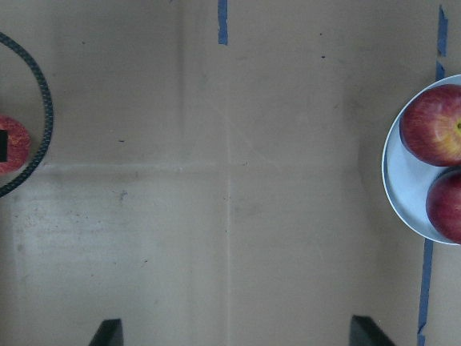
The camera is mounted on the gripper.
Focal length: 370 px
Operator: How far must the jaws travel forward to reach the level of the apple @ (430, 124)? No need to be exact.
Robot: 0.20 m
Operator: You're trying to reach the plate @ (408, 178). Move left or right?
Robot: right
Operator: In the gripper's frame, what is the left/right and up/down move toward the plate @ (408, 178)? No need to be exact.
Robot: right by 0.21 m / up by 0.05 m
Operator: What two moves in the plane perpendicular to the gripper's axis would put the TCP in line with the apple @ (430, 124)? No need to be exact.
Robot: right by 0.19 m / up by 0.10 m
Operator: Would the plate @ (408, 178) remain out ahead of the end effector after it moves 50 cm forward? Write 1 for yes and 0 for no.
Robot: 0
